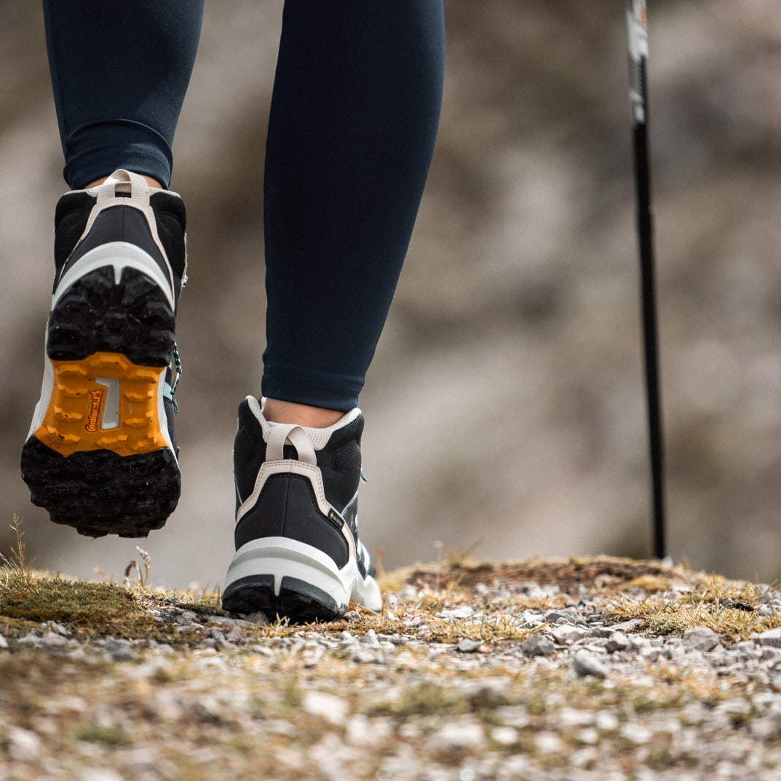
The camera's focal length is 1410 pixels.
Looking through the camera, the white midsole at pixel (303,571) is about 100.9 centimetres away.
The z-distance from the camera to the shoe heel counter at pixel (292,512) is 102.9 centimetres.
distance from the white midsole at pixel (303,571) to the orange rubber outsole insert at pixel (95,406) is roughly 18.7 centimetres
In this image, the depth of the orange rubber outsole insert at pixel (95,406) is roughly 97.1 centimetres.
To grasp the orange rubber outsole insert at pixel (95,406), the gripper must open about 7.6 centimetres.
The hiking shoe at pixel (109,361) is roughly 9.1 centimetres across.
